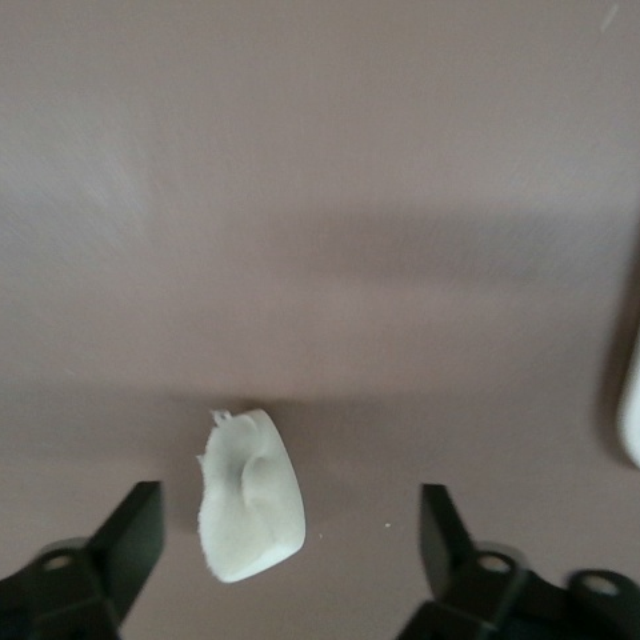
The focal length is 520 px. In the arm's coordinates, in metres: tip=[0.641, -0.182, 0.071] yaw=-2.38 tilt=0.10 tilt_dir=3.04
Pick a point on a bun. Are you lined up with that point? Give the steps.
Bun: pixel (248, 496)
Going straight down, the gripper lands at: (289, 430)
Gap right in the picture ~ -0.017 m
Gap up in the picture ~ -0.017 m
Picture right, in the arm's axes = (cos(yaw), sin(yaw)) = (cos(-2.38), sin(-2.38)) = (-0.724, -0.690)
Picture up, in the arm's axes = (-sin(yaw), cos(yaw)) = (0.690, -0.724)
Move = gap right * picture right + gap up * picture up = -0.017 * (-0.724, -0.690) + (-0.017) * (0.690, -0.724) = (0.001, 0.024) m
Target = tip + move = (0.641, -0.182) + (0.001, 0.024) = (0.642, -0.158) m
Distance to move = sqrt(0.001**2 + 0.024**2) = 0.024 m
Lined up (within 0.02 m)? 0.024 >= 0.02, so no
